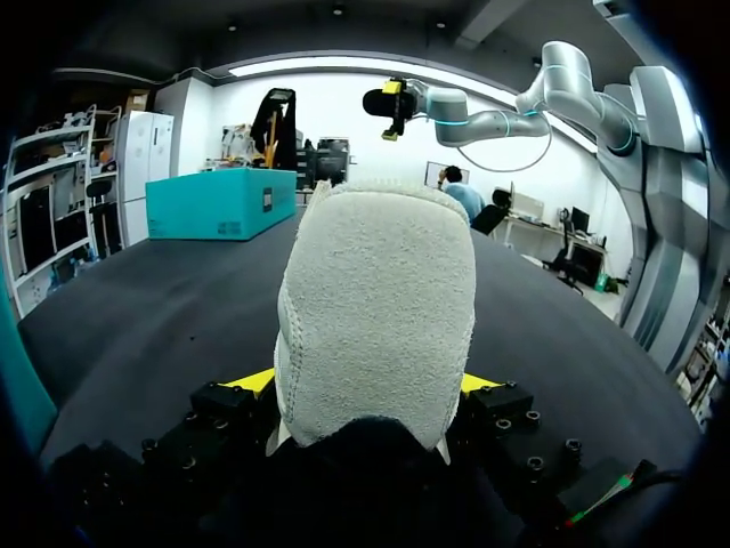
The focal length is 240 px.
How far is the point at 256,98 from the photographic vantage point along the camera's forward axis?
2.451m

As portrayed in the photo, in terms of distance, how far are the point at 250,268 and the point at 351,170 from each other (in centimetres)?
295.2

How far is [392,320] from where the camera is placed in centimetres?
5.7

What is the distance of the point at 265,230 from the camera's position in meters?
0.503

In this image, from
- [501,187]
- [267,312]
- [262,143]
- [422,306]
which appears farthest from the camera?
[501,187]

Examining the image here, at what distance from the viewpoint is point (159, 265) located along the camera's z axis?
11.02 inches

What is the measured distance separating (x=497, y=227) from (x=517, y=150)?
133.6 centimetres

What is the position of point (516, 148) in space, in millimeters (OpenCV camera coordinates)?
(2290, -1959, 2676)

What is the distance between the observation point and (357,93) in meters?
2.491

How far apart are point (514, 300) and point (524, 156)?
12.497ft

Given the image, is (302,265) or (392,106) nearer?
(302,265)

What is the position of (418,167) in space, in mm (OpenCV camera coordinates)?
(725, -1485, 2876)

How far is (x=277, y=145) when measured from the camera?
2.107 m

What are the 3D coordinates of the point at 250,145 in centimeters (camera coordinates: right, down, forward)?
(-156.7, -187.1, 271.5)

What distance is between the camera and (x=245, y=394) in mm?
65

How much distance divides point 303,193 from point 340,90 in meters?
1.597

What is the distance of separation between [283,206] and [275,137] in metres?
2.052

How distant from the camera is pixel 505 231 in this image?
2854 mm

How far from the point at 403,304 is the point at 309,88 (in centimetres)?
359.4

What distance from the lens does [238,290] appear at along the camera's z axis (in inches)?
9.55

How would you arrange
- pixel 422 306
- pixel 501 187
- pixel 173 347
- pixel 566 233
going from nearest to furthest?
pixel 422 306
pixel 173 347
pixel 566 233
pixel 501 187

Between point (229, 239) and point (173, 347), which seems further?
point (229, 239)

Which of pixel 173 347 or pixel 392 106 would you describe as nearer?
pixel 173 347
